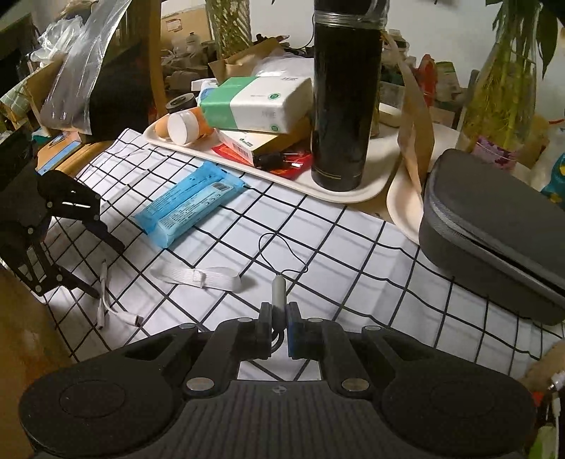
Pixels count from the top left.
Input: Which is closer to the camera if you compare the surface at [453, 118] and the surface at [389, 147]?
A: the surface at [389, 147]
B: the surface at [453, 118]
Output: A
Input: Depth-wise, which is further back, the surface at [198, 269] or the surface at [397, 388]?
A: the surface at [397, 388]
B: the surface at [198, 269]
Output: B
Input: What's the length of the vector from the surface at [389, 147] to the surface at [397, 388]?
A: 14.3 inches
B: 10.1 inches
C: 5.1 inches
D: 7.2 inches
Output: A
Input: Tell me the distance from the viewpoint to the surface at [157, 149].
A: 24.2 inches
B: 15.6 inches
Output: B
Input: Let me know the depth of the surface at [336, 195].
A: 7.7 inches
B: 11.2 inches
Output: B
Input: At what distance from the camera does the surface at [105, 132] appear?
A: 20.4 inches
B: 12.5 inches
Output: A
